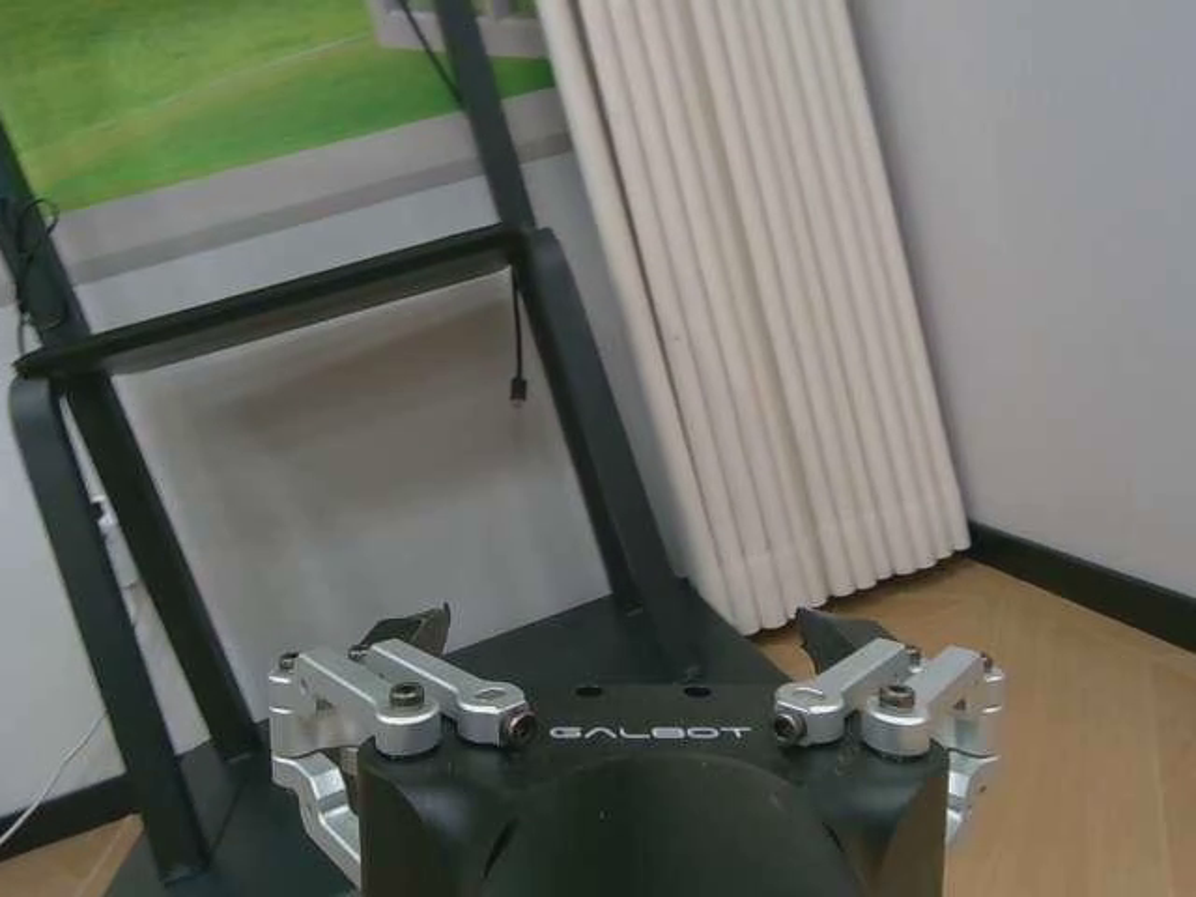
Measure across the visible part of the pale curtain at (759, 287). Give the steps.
True span ≈ 37.1 cm
Endpoints: (626, 322), (903, 251)
Span in the image = √((903 − 626)² + (322 − 251)²) = 286 px
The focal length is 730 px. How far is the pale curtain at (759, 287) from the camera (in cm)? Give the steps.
Distance from the camera = focal length × true span / span in the image = 730 × 37.1 / 286 = 94.7 cm
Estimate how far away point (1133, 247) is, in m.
0.669
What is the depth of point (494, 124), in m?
0.850
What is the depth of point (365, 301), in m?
0.826
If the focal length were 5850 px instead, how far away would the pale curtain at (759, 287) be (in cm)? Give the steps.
Distance from the camera = focal length × true span / span in the image = 5850 × 37.1 / 286 = 758.9 cm
